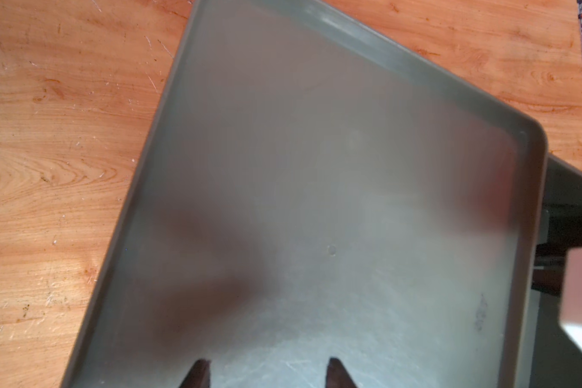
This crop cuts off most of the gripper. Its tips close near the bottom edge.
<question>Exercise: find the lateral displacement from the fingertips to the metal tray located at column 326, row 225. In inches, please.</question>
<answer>Roughly 1.1 in right for the metal tray located at column 326, row 225.</answer>
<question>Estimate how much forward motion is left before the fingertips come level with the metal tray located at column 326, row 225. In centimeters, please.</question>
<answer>Roughly 5.2 cm.</answer>
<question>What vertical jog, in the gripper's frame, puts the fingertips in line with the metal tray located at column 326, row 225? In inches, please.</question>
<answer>The up/down move of the end effector in its own frame that lines it up with the metal tray located at column 326, row 225 is 0.9 in up.</answer>
